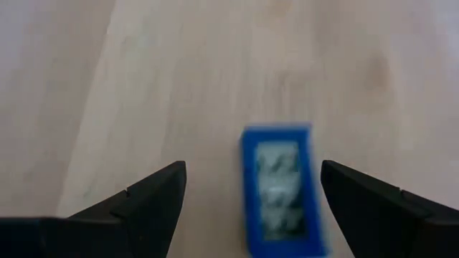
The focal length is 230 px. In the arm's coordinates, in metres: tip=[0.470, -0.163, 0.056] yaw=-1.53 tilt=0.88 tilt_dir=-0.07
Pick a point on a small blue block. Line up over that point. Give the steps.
Small blue block: pixel (281, 188)
Spot straight below the gripper: (247, 177)
Error right in the image ≈ 0.017 m
Error up in the image ≈ -0.006 m
Image right, in the arm's axes = (cos(yaw), sin(yaw)) = (cos(-1.53), sin(-1.53)) = (0.041, -0.999)
Image up, in the arm's axes = (-sin(yaw), cos(yaw)) = (0.999, 0.041)
Move = error right × image right + error up × image up = 0.017 × (0.041, -0.999) + (-0.006) × (0.999, 0.041) = (-0.005, -0.017) m
Goal = tip + move = (0.470, -0.163) + (-0.005, -0.017) = (0.465, -0.180) m
Distance to move = √((-0.005)² + (-0.017)²) = 0.018 m
Lined up to begin with (within 0.02 m)? 0.018 < 0.02, so yes
